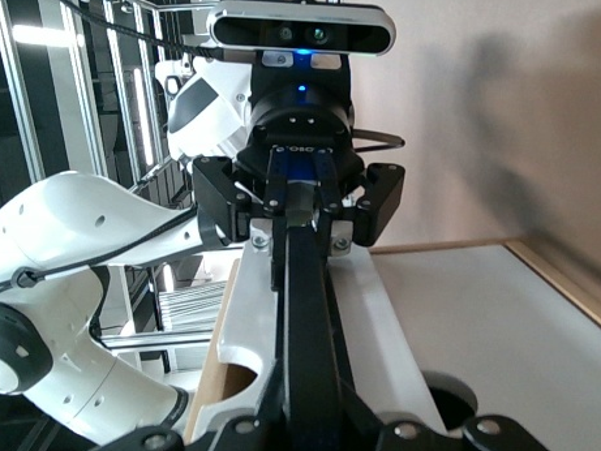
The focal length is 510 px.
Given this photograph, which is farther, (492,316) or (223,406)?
(492,316)

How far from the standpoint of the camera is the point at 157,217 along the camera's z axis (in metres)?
0.553

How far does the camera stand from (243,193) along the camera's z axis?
24.6cm

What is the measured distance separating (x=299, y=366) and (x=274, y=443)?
0.019m

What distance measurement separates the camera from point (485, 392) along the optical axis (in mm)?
200

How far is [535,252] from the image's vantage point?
12.88 inches

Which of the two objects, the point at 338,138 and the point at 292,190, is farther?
the point at 338,138

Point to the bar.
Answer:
(304, 224)

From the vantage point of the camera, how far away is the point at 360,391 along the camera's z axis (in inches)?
6.44

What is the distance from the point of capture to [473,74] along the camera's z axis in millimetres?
419

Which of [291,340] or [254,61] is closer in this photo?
[291,340]

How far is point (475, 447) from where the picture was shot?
104 mm

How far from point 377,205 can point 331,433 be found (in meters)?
0.138

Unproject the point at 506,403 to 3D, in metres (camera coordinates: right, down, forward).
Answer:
(0.081, 0.070, 0.193)

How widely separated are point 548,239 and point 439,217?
24.8 cm

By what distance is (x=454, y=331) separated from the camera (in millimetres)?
246

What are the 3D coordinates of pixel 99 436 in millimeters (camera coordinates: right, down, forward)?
(-241, 255, 640)

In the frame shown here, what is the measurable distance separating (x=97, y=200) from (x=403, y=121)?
412 mm
